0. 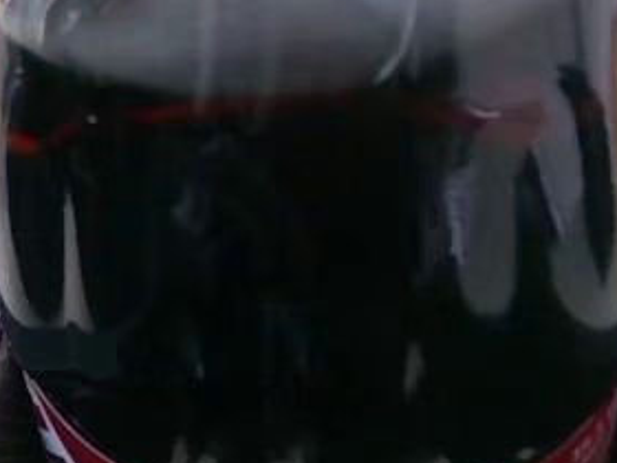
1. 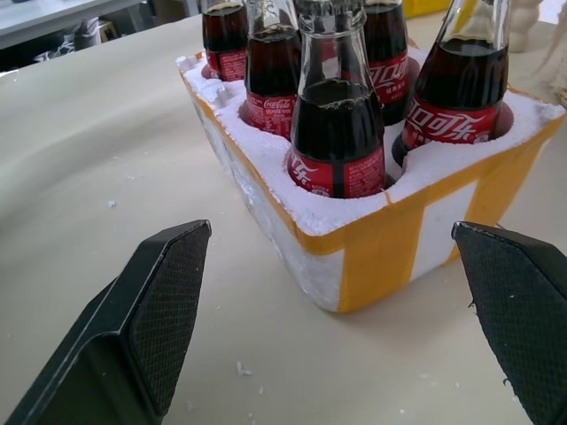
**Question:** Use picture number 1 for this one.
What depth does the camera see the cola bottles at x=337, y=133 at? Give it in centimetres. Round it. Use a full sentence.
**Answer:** The z-distance from the camera to the cola bottles at x=337, y=133 is 16cm.

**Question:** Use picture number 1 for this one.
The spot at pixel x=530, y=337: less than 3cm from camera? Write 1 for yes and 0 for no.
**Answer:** 0

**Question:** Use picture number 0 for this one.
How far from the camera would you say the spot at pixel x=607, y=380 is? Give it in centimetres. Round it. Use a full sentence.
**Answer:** As far as I can tell, the spot at pixel x=607, y=380 is 6cm from the camera.

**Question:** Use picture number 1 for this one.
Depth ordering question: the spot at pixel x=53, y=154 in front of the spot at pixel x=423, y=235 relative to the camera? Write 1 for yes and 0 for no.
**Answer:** 0

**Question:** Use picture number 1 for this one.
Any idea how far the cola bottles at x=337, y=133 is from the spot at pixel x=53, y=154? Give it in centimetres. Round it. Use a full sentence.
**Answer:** A string stretched from the cola bottles at x=337, y=133 to the spot at pixel x=53, y=154 would measure 41cm.

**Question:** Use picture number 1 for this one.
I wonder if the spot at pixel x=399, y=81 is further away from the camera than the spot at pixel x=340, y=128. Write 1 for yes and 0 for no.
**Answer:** 1

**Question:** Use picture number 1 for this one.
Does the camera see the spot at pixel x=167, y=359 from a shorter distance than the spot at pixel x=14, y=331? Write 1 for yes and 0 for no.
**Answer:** 1

